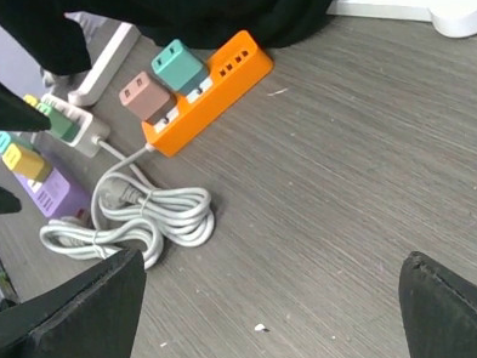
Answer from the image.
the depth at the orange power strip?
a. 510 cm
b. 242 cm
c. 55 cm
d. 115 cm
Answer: c
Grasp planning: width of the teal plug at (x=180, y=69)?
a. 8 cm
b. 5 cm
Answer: b
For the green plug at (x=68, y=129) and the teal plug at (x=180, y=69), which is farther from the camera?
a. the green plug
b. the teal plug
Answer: a
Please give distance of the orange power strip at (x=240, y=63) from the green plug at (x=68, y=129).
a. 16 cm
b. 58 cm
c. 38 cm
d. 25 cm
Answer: d
